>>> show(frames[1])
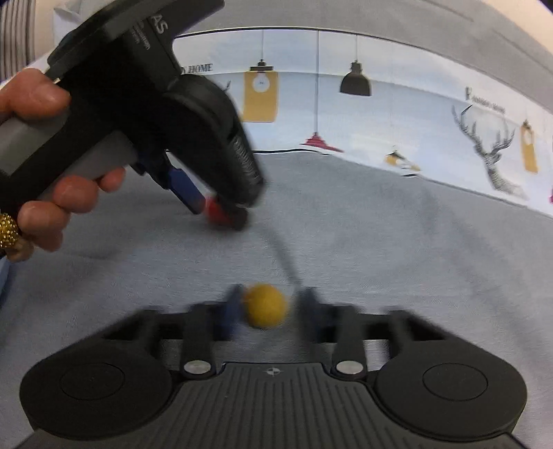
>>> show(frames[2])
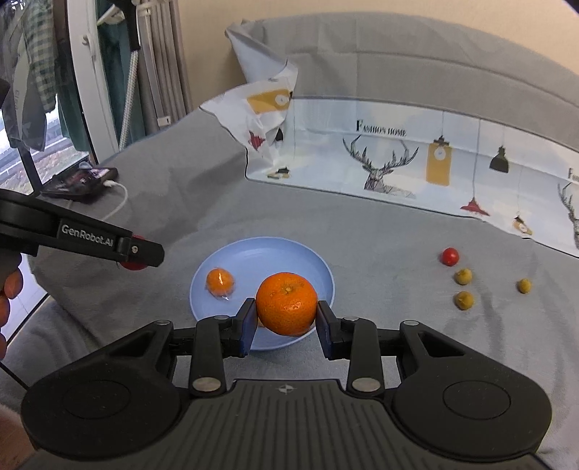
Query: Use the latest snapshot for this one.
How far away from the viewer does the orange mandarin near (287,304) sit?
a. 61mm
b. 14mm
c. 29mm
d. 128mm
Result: d
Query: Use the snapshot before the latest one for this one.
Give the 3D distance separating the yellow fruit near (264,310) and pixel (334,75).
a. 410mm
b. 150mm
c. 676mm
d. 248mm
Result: a
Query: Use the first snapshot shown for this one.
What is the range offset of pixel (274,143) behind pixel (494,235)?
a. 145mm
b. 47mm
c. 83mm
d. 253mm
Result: a
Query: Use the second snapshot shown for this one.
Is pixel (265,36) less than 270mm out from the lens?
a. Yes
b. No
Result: b
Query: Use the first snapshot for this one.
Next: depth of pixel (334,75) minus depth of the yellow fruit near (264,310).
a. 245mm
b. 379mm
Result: a
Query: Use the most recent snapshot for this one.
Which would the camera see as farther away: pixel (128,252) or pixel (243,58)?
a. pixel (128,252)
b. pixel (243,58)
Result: b
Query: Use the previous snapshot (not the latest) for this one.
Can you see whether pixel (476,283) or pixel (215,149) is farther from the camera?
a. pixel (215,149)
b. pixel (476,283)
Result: b
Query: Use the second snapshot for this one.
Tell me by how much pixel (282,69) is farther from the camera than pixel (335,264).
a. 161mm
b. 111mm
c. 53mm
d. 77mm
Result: a
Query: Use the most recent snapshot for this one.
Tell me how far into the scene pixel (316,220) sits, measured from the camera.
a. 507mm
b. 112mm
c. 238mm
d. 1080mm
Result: a
